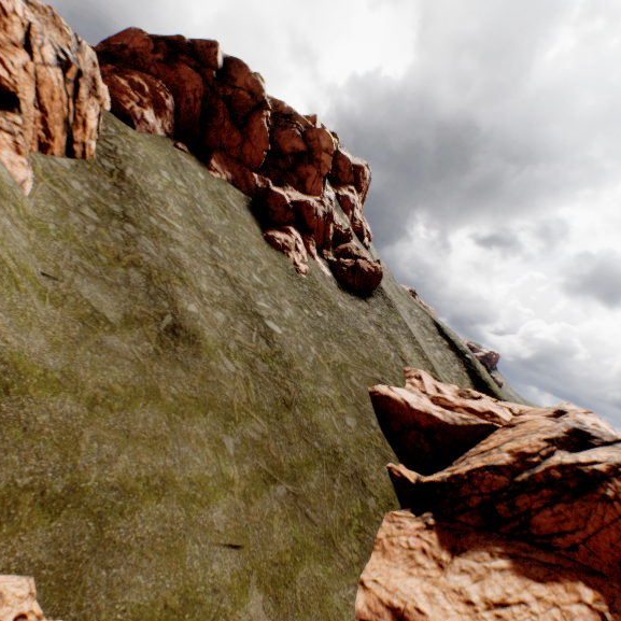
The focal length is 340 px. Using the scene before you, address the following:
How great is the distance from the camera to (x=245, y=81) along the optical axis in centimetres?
3713

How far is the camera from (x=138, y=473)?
1176 cm

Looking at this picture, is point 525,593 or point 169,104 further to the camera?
point 169,104

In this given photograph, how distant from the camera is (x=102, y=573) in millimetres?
9446

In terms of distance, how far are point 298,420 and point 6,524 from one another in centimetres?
1359

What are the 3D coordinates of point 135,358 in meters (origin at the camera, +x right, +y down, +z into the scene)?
(-7.25, 2.00, 14.50)

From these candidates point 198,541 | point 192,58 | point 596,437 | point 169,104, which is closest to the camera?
point 198,541

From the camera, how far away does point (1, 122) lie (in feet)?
47.4

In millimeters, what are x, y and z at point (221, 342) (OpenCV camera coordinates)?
(-5048, 1831, 19731)

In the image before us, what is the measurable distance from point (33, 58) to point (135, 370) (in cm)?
1416

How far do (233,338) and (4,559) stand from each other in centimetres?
1355

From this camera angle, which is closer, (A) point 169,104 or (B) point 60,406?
(B) point 60,406

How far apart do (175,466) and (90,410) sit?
3.63m

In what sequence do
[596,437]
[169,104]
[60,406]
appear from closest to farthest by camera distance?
1. [60,406]
2. [596,437]
3. [169,104]

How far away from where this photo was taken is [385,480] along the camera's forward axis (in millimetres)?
21538

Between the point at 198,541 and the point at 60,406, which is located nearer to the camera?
the point at 60,406

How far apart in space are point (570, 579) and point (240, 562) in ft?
42.7

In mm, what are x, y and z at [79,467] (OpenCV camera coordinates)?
(-6892, 4689, 10507)

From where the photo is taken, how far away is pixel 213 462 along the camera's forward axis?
48.1ft

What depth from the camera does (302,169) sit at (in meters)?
49.7

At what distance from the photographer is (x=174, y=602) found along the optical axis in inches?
405

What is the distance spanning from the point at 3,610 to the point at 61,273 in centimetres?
1070

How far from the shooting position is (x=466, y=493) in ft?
60.6
